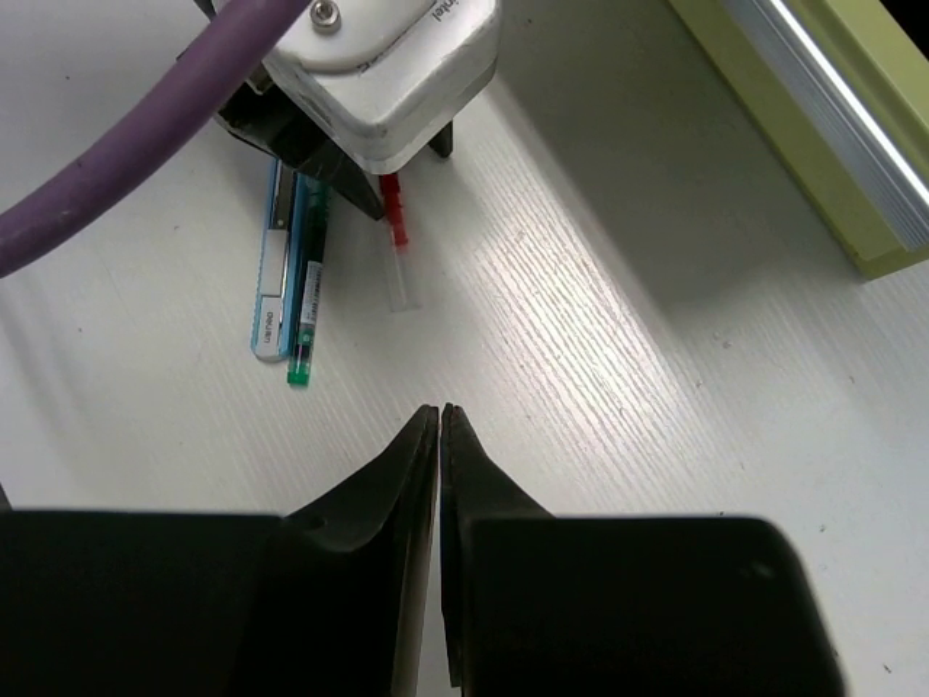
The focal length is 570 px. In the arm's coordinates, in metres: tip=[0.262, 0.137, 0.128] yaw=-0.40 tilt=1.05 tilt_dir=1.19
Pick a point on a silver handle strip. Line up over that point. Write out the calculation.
Silver handle strip: at (828, 87)
Spot straight below the gripper: (463, 432)
Error right in the image ≈ 0.095 m
Error up in the image ≈ 0.079 m
Image right, in the arm's axes = (cos(yaw), sin(yaw)) = (cos(-0.40), sin(-0.40)) = (0.921, -0.389)
Image up, in the arm's axes = (-sin(yaw), cos(yaw)) = (0.389, 0.921)
Move = error right × image right + error up × image up = 0.095 × (0.921, -0.389) + 0.079 × (0.389, 0.921) = (0.118, 0.036) m
Goal = tip + move = (0.262, 0.137) + (0.118, 0.036) = (0.380, 0.173) m
Length of the move = √(0.118² + 0.036²) = 0.123 m
Lined up before the move (within 0.02 m)? 0.123 ≥ 0.02, so no
